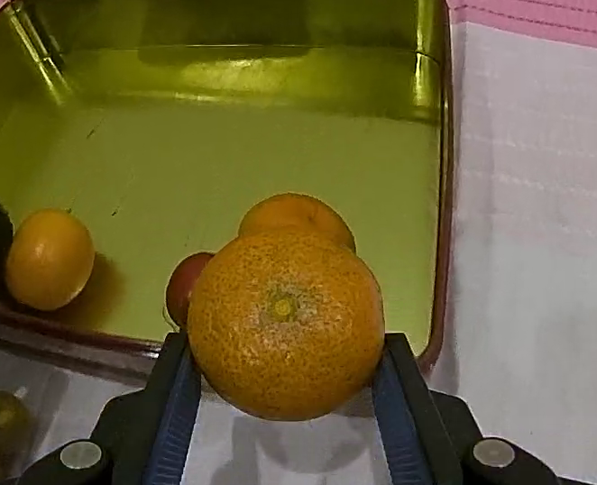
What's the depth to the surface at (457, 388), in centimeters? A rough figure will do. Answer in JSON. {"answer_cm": 18}
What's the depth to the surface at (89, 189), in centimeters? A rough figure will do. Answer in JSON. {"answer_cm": 24}
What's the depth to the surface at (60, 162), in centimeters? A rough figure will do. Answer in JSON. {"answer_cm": 25}
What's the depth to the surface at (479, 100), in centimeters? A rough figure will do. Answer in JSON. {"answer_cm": 24}
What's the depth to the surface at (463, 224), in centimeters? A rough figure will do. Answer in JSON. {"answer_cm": 21}
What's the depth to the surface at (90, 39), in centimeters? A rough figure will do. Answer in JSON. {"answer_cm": 28}
